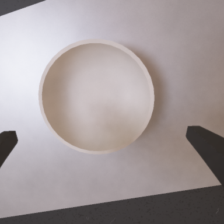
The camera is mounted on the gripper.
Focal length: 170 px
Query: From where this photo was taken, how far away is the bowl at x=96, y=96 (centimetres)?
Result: 16.0 cm.
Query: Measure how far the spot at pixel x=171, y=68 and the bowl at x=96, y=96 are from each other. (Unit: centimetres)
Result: 7.2 cm.
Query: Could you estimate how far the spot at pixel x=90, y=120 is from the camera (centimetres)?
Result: 16.5 cm.
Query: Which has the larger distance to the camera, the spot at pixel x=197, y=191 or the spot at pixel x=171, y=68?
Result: The spot at pixel x=197, y=191.
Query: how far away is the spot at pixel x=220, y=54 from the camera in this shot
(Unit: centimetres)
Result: 15.3 cm.
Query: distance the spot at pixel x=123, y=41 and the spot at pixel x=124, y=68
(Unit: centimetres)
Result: 2.7 cm.
